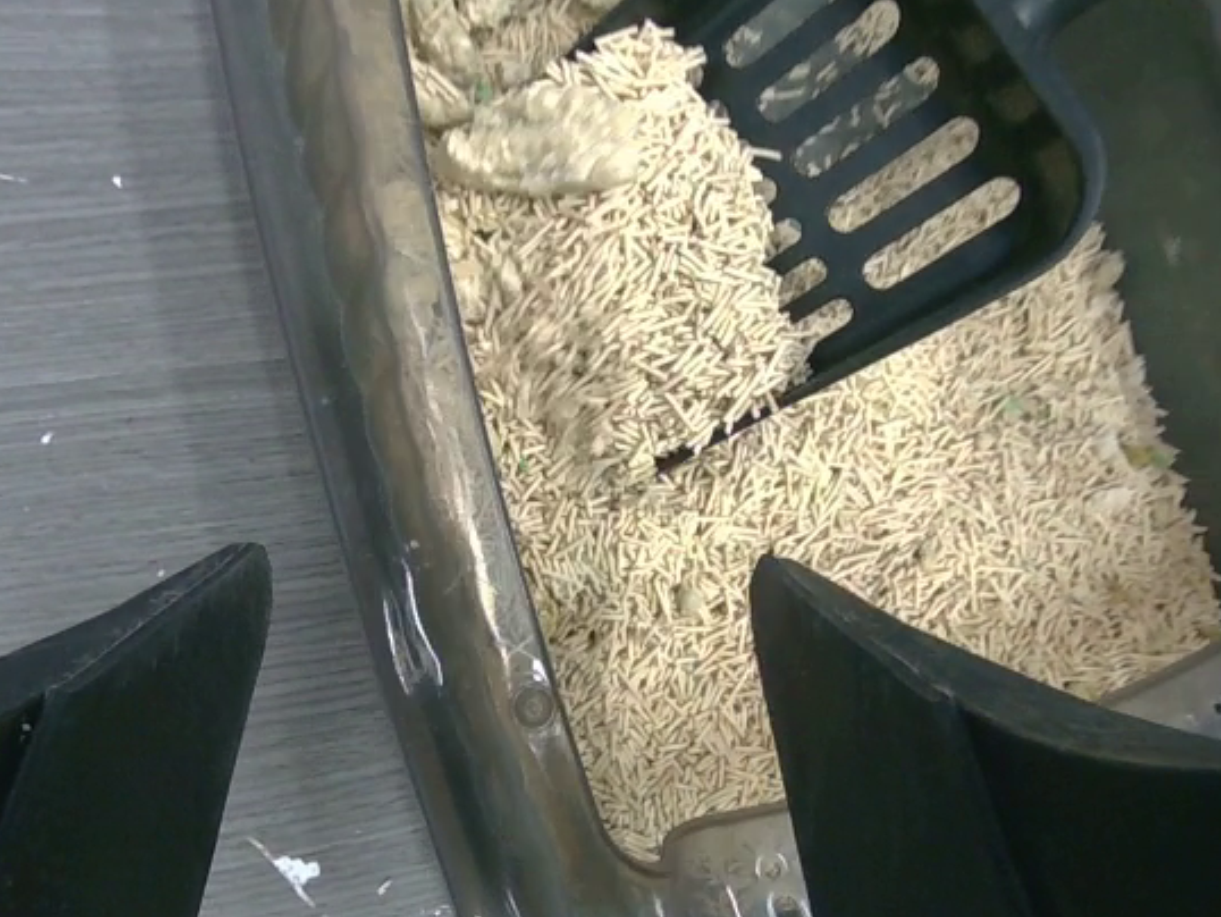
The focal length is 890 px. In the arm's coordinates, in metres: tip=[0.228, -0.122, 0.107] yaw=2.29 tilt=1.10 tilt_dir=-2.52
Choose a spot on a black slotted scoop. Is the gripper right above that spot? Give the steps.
Black slotted scoop: at (861, 41)
Spot straight below the gripper: (501, 570)
Offset right in the picture ≈ 0.079 m
Offset up in the picture ≈ 0.119 m
Picture right, in the arm's axes = (cos(yaw), sin(yaw)) = (cos(2.29), sin(2.29)) = (-0.659, 0.752)
Picture up, in the arm's axes = (-sin(yaw), cos(yaw)) = (-0.752, -0.659)
Move = offset right × picture right + offset up × picture up = 0.079 × (-0.659, 0.752) + 0.119 × (-0.752, -0.659) = (-0.142, -0.019) m
Target = tip + move = (0.228, -0.122) + (-0.142, -0.019) = (0.086, -0.141) m
Distance to move = √((-0.142)² + (-0.019)²) = 0.143 m
Lined up (within 0.02 m)? 0.143 ≥ 0.02, so no
